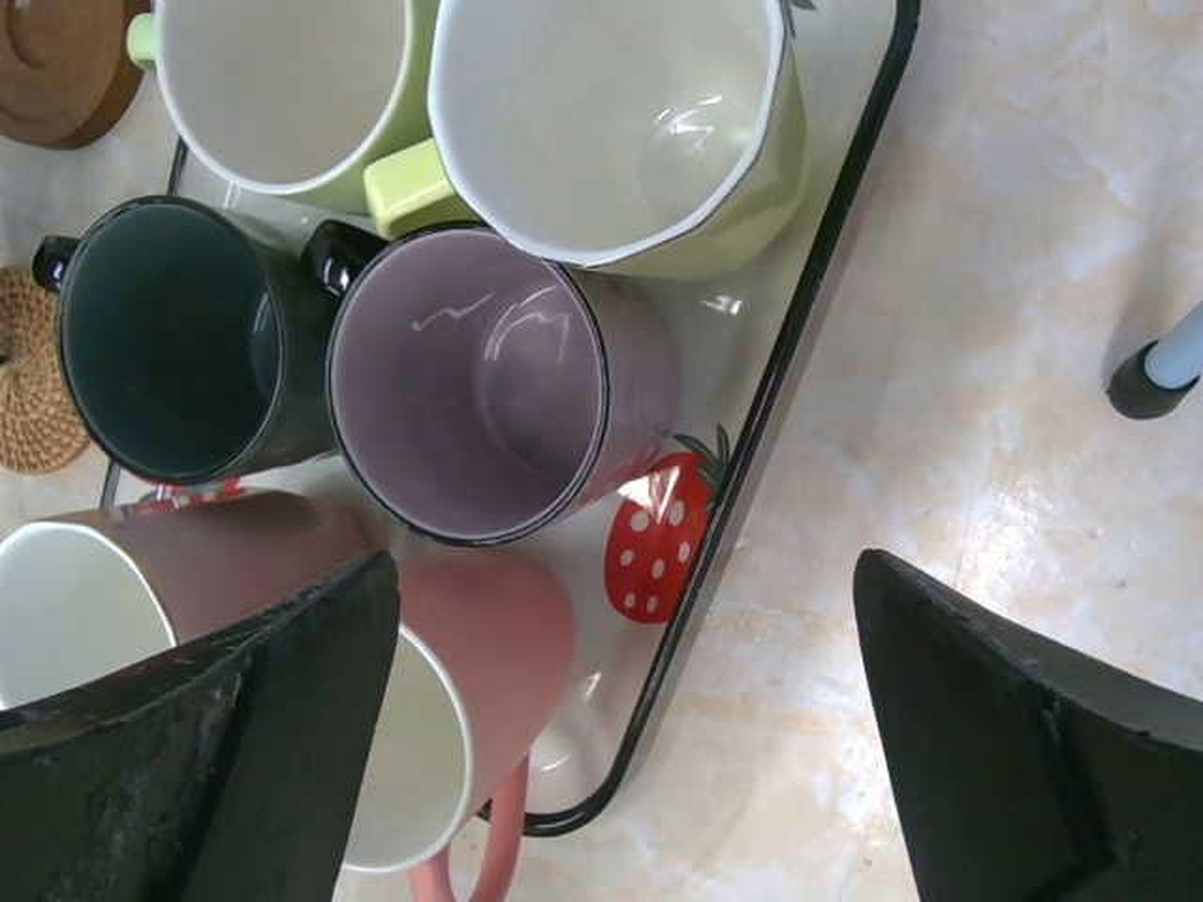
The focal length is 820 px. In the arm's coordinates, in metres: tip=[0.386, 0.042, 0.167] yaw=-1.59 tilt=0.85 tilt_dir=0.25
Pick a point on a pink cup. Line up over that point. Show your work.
Pink cup: at (484, 662)
Where the gripper would land: (753, 488)
Offset right in the image ~ -0.064 m
Offset up in the image ~ -0.045 m
Image right, in the arm's axes = (cos(yaw), sin(yaw)) = (cos(-1.59), sin(-1.59)) = (-0.019, -1.000)
Image up, in the arm's axes = (-sin(yaw), cos(yaw)) = (1.000, -0.019)
Move = offset right * image right + offset up * image up = -0.064 * (-0.019, -1.000) + (-0.045) * (1.000, -0.019) = (-0.044, 0.065) m
Goal = tip + move = (0.386, 0.042) + (-0.044, 0.065) = (0.342, 0.107) m
Length of the move = sqrt((-0.044)**2 + 0.065**2) = 0.078 m
Lined up before moving (within 0.02 m)? 0.078 >= 0.02, so no
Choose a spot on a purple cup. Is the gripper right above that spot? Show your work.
Purple cup: at (504, 376)
Where the gripper would land: (753, 488)
Offset right in the image ~ -0.091 m
Offset up in the image ~ 0.039 m
Image right, in the arm's axes = (cos(yaw), sin(yaw)) = (cos(-1.59), sin(-1.59)) = (-0.019, -1.000)
Image up, in the arm's axes = (-sin(yaw), cos(yaw)) = (1.000, -0.019)
Move = offset right * image right + offset up * image up = -0.091 * (-0.019, -1.000) + 0.039 * (1.000, -0.019) = (0.041, 0.090) m
Goal = tip + move = (0.386, 0.042) + (0.041, 0.090) = (0.427, 0.132) m
Length of the move = sqrt(0.041**2 + 0.090**2) = 0.099 m
Lined up (within 0.02 m)? 0.099 >= 0.02, so no
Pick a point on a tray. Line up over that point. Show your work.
Tray: at (743, 318)
Where the gripper would land: (753, 488)
Offset right in the image ~ -0.003 m
Offset up in the image ~ 0.060 m
Image right, in the arm's axes = (cos(yaw), sin(yaw)) = (cos(-1.59), sin(-1.59)) = (-0.019, -1.000)
Image up, in the arm's axes = (-sin(yaw), cos(yaw)) = (1.000, -0.019)
Move = offset right * image right + offset up * image up = -0.003 * (-0.019, -1.000) + 0.060 * (1.000, -0.019) = (0.060, 0.002) m
Goal = tip + move = (0.386, 0.042) + (0.060, 0.002) = (0.446, 0.044) m
Length of the move = sqrt(0.060**2 + 0.002**2) = 0.060 m
Lined up before moving (within 0.02 m)? 0.060 >= 0.02, so no
